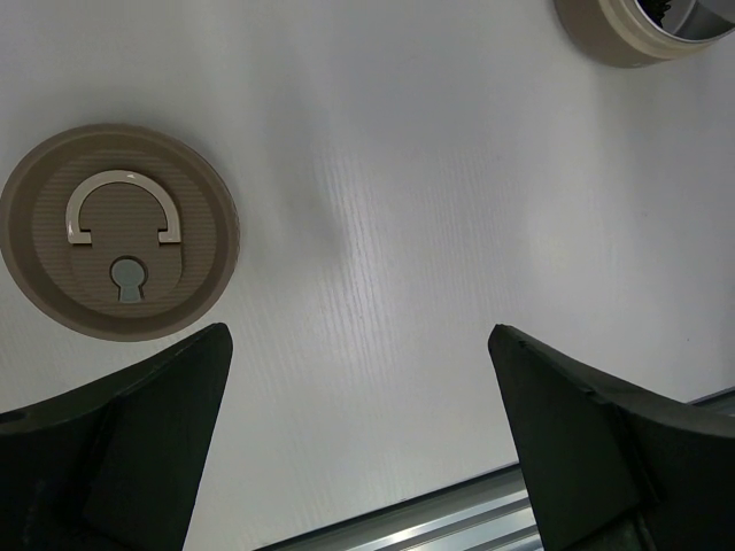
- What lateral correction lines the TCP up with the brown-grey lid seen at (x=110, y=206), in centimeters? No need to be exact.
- left by 13 cm
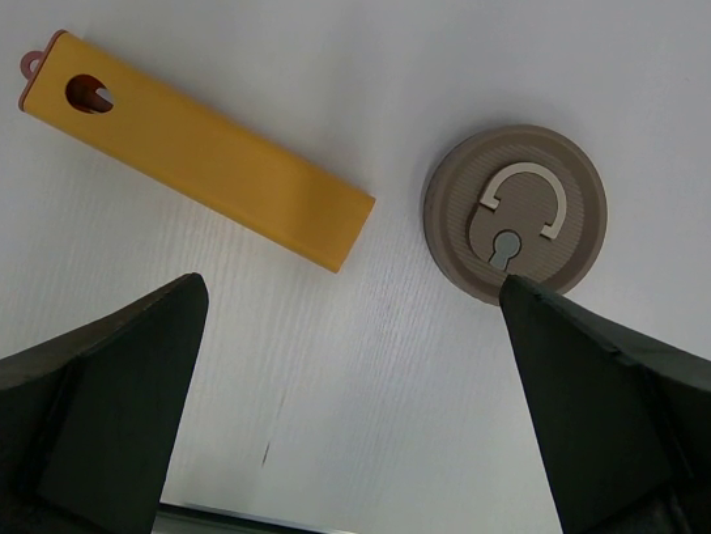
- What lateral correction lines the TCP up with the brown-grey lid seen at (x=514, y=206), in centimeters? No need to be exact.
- right by 9 cm
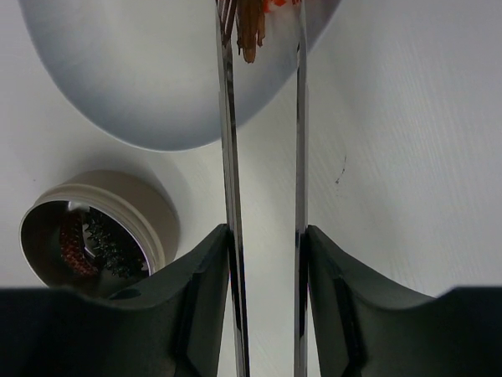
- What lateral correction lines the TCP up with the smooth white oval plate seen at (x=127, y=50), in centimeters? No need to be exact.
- left by 10 cm
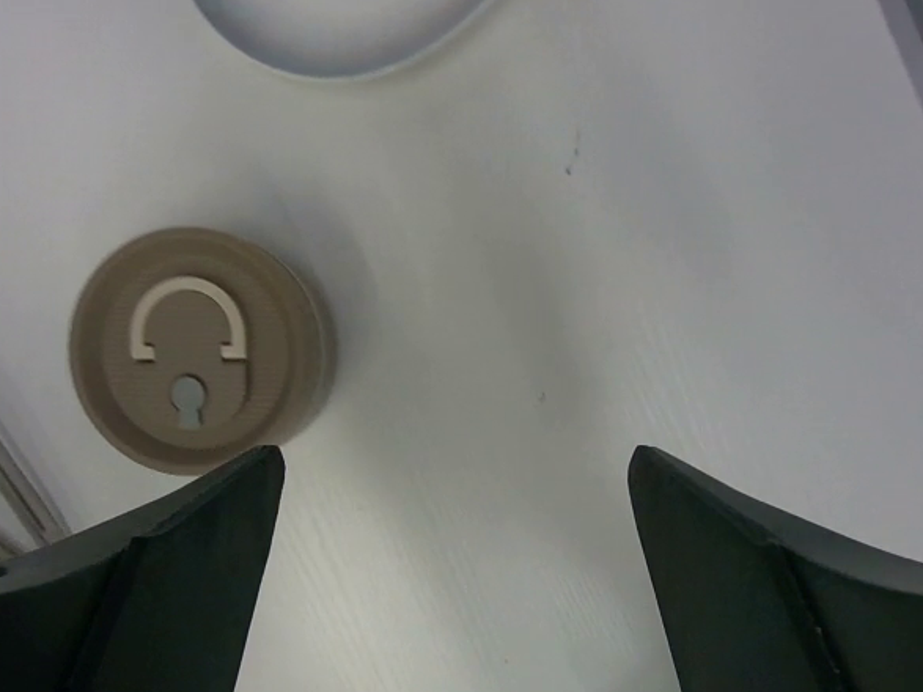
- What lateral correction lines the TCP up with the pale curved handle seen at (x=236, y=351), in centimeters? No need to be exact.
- left by 10 cm
